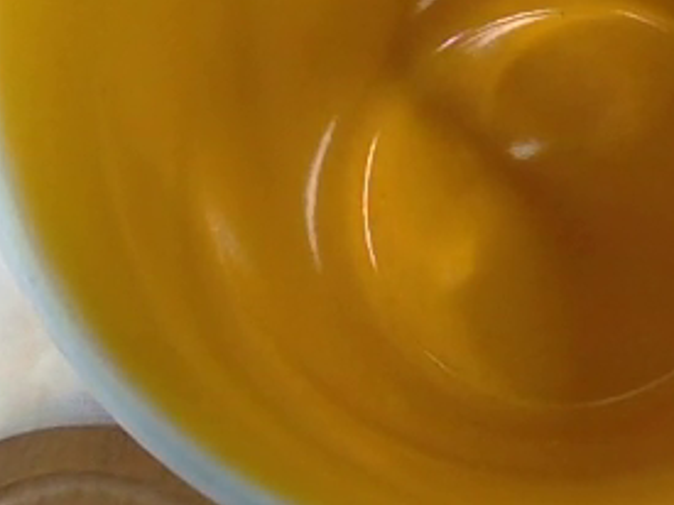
Operator: What's the distance to the surface at 170,45 from the camera position? Give it in millimetres. A rough figure will do. Answer in JSON.
Robot: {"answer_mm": 105}
Operator: Does the surface at 42,131 appear closer to the camera than the surface at 197,52 in this picture? Answer in JSON.
Robot: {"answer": true}
Operator: i need the depth for the surface at 386,449
Give it in millimetres. A rough figure will do. Answer in JSON.
Robot: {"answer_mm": 100}
Operator: What's the depth to the surface at 40,464? Give it in millimetres. A rough figure will do. Answer in JSON.
Robot: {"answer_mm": 249}
Operator: At what distance from the camera does the surface at 643,18 appear? Give it in millimetres. A rough figure will do. Answer in JSON.
Robot: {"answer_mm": 139}
Operator: From where this photo was taken, how far away is the surface at 84,175? Give it in millimetres. A rough figure will do. Answer in JSON.
Robot: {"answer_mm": 89}
Operator: Could you work out the distance between the surface at 643,18 and the surface at 84,175? Give it in millimetres. A rough figure will do. Answer in JSON.
Robot: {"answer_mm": 81}
